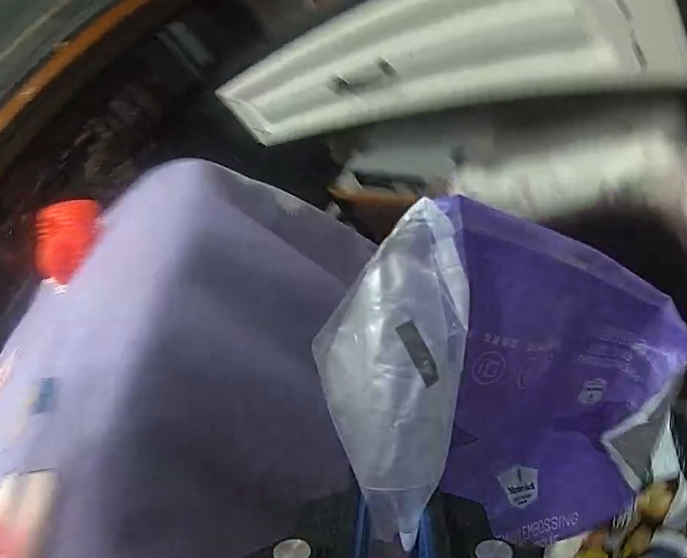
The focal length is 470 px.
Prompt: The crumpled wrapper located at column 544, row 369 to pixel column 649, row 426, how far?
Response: 5.9 cm

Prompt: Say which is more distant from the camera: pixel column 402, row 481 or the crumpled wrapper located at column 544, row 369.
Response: The crumpled wrapper located at column 544, row 369

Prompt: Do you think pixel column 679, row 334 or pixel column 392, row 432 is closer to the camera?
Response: Pixel column 392, row 432

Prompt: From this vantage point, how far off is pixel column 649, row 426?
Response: 13.7 cm

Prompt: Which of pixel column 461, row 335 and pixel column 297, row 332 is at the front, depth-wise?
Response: Pixel column 461, row 335

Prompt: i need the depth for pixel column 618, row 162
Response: 40.1 cm

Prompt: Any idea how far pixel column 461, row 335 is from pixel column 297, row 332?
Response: 15.7 cm

